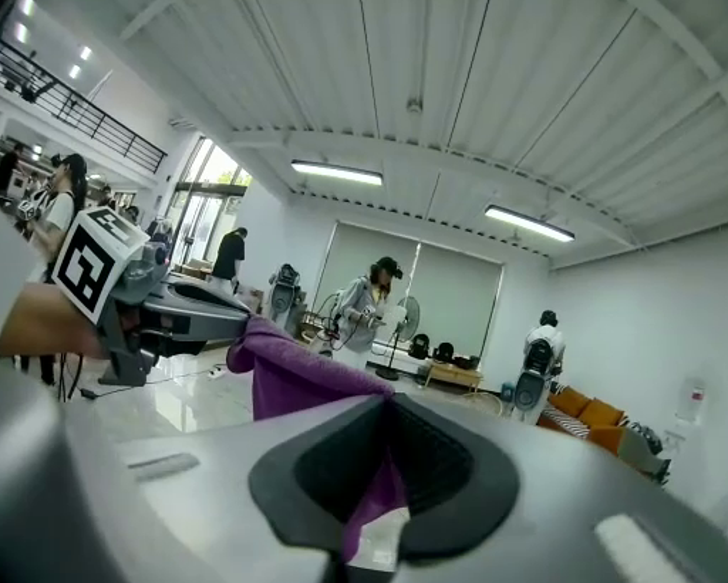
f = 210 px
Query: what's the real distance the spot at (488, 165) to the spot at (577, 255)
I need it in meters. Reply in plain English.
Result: About 2.59 m, straight-line.
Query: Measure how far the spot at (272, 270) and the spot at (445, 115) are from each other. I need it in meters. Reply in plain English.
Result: Roughly 4.12 m.
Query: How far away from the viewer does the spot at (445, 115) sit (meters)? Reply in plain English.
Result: Its depth is about 1.48 m.
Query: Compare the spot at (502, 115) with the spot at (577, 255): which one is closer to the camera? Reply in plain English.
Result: The spot at (502, 115) sits closer.
